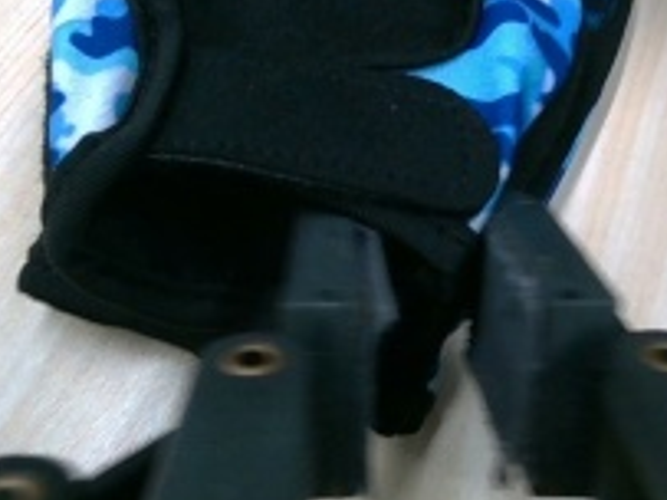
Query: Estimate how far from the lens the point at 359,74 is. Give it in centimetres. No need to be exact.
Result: 8cm
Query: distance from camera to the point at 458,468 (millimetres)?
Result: 112mm
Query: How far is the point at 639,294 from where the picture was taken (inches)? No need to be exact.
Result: 5in
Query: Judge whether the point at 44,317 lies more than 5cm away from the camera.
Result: yes
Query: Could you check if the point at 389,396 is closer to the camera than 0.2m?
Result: yes
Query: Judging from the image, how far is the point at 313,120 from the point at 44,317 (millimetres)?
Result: 71mm
